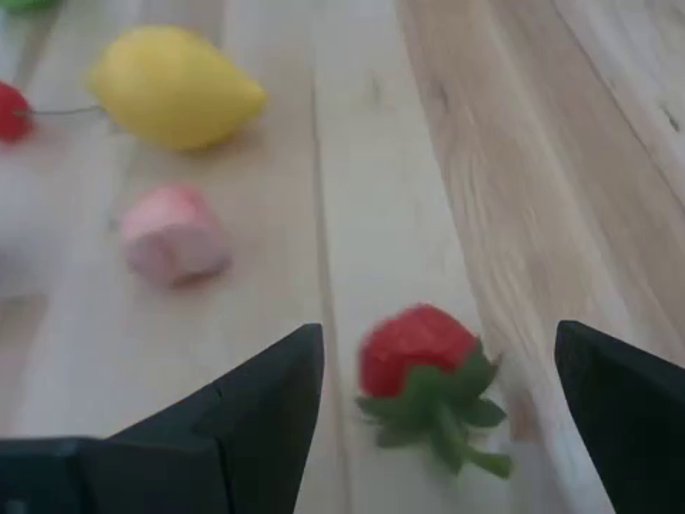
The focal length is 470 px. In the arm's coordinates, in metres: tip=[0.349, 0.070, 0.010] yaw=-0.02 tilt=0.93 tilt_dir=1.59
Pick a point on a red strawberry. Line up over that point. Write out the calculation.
Red strawberry: pixel (421, 354)
Where the gripper would land: (442, 338)
Offset right in the picture: about -0.005 m
Offset up in the picture: about -0.005 m
Picture right, in the arm's axes = (cos(yaw), sin(yaw)) = (cos(-0.02), sin(-0.02)) = (1.000, -0.020)
Picture up, in the arm's axes = (-sin(yaw), cos(yaw)) = (0.020, 1.000)
Move = offset right * picture right + offset up * picture up = -0.005 * (1.000, -0.020) + (-0.005) * (0.020, 1.000) = (-0.005, -0.005) m
Goal = tip + move = (0.349, 0.070) + (-0.005, -0.005) = (0.344, 0.065) m
Distance to move = sqrt((-0.005)^2 + (-0.005)^2) = 0.007 m
Already lined up (within 0.02 m)? 0.007 < 0.02, so yes
